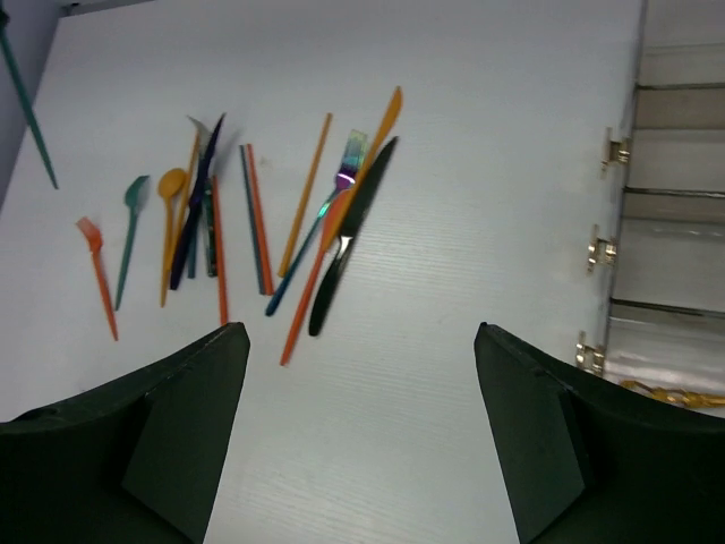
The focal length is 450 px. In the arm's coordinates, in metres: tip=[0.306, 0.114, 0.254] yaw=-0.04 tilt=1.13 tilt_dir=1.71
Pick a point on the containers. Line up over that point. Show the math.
Containers: pixel (680, 204)
Where the gripper would land: (469, 361)
Error right in the image ≈ 0.162 m
Error up in the image ≈ 0.107 m
Image right, in the arm's axes = (cos(yaw), sin(yaw)) = (cos(-0.04), sin(-0.04)) = (0.999, -0.040)
Image up, in the arm's axes = (-sin(yaw), cos(yaw)) = (0.040, 0.999)
Move = error right × image right + error up × image up = 0.162 × (0.999, -0.040) + 0.107 × (0.040, 0.999) = (0.166, 0.100) m
New position = tip + move = (0.306, 0.114) + (0.166, 0.100) = (0.472, 0.214) m
Length of the move = √(0.166² + 0.100²) = 0.194 m
Lined up to begin with (within 0.02 m)? 0.194 ≥ 0.02, so no
